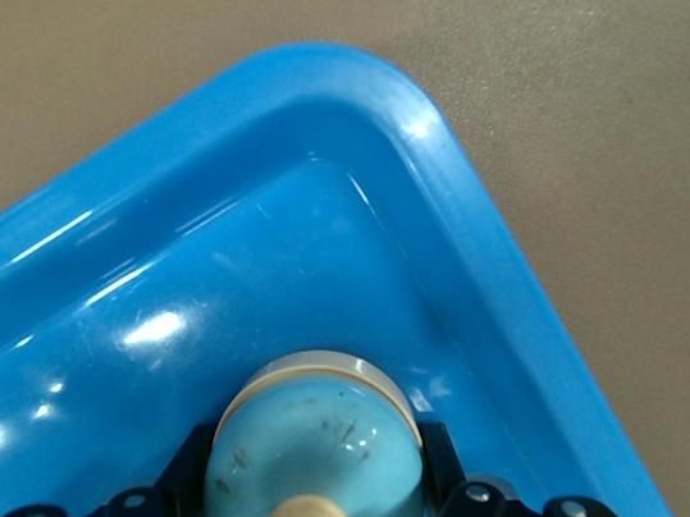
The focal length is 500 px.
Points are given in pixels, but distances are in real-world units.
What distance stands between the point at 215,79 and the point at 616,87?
0.12m

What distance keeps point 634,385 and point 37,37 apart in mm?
210

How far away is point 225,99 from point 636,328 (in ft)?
0.45

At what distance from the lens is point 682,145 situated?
0.15m

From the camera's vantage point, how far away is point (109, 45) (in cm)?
14.7

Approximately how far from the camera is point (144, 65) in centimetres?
14.7

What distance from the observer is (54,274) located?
130 mm

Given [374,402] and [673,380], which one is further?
[673,380]

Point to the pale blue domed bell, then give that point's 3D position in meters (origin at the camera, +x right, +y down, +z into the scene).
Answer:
[316, 460], at (-0.006, 0.046, 0.113)

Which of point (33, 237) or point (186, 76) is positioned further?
point (186, 76)

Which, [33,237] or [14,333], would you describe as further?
[14,333]

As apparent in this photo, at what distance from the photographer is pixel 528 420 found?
0.13 metres

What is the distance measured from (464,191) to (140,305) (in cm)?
10.0

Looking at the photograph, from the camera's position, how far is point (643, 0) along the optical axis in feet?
0.47

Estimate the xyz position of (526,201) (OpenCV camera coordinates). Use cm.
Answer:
(5.5, -1.7, 14.8)

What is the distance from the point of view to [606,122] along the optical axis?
0.480 feet

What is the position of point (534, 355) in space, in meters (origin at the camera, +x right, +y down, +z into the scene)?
(0.045, 0.023, 0.117)

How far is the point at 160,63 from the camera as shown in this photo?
14.7 cm
